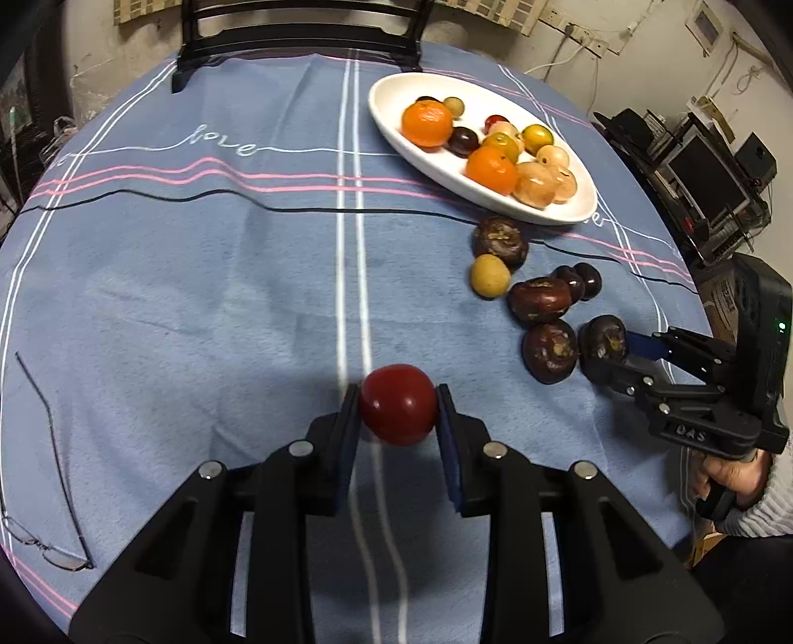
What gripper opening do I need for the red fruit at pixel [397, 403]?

approximately 0.029 m

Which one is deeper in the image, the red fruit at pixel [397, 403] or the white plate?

the white plate

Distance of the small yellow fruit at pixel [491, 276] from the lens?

approximately 0.184 m

